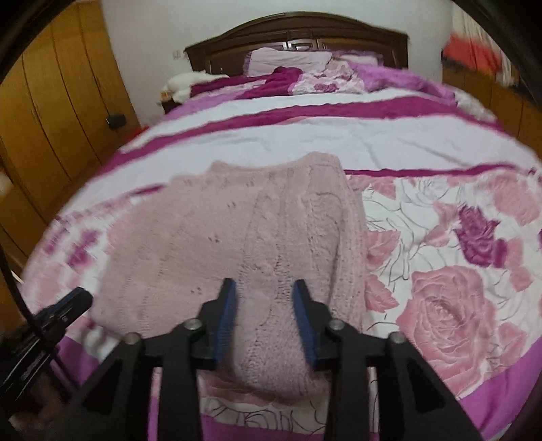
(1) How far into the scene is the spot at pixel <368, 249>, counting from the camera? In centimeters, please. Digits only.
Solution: 15.6
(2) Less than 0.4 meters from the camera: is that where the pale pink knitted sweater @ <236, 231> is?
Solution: yes
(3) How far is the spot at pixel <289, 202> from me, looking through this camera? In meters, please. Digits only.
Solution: 0.164
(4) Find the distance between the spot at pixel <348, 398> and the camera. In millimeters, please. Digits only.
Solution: 40
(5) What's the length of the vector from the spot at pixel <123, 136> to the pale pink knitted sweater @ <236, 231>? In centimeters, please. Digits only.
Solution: 236.0
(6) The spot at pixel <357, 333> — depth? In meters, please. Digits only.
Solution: 0.068
